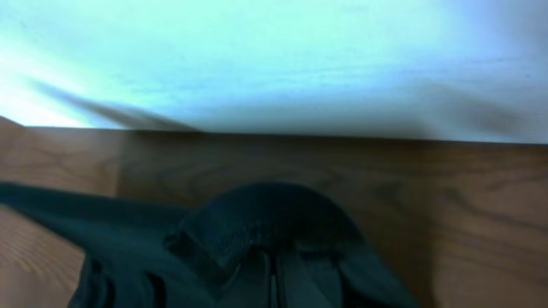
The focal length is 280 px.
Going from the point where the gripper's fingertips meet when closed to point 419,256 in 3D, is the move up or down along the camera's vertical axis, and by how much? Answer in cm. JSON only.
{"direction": "down", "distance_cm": 8.8}

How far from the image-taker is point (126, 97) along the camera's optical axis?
1.632 feet

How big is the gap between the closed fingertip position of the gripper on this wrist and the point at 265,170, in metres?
0.370

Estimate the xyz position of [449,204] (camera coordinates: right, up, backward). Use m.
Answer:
(0.217, -0.063, -0.336)

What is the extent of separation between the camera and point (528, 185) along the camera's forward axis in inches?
12.27

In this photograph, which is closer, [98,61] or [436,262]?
[436,262]

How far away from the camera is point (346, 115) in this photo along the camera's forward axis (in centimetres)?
37.7

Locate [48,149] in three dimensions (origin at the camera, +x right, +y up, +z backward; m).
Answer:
(-0.648, 0.010, -0.800)

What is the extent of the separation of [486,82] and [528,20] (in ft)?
0.234

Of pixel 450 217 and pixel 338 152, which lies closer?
pixel 450 217

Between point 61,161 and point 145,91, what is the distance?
18.88 inches

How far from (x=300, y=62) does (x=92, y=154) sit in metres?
0.636

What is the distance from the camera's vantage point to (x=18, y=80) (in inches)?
21.90

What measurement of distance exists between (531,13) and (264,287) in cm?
25.9

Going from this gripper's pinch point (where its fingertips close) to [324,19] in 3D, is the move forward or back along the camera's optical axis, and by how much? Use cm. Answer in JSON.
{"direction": "forward", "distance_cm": 14.4}

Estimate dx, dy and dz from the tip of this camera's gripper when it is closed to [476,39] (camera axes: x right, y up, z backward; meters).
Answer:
(0.166, 0.126, -0.127)

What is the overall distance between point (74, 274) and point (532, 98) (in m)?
0.760

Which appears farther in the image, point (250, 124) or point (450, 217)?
point (250, 124)

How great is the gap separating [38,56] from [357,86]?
0.485 m

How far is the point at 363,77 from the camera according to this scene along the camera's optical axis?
29.8 centimetres

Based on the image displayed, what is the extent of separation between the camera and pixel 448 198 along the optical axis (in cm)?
33.9

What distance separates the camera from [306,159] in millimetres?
443

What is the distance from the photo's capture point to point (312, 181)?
42.2 cm

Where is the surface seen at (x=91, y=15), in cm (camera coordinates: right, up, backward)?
(-20.2, 15.4, -30.9)

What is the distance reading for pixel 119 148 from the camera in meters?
0.660

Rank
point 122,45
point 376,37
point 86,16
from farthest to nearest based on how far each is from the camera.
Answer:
point 122,45 → point 86,16 → point 376,37

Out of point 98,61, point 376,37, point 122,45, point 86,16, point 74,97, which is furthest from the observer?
point 74,97
